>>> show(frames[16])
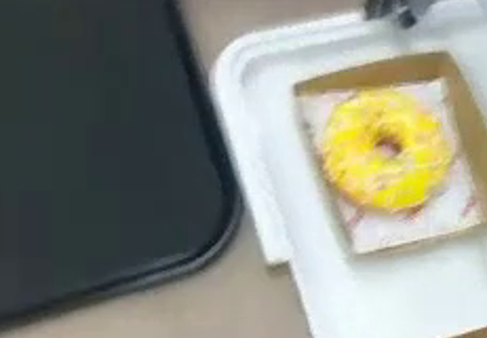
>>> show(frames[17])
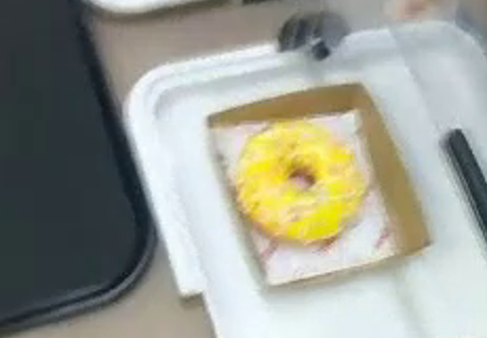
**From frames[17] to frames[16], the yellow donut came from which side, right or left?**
left

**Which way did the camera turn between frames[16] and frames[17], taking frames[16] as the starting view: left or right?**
right

